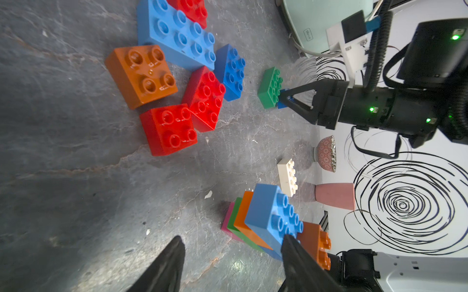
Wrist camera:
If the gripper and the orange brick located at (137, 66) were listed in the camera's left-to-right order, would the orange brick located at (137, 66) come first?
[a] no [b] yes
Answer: b
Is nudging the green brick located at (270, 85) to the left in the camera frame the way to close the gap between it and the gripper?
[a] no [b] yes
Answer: b
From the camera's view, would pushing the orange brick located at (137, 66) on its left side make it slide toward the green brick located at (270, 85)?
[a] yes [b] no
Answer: a
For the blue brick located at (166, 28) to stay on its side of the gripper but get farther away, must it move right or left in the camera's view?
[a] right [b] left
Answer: b
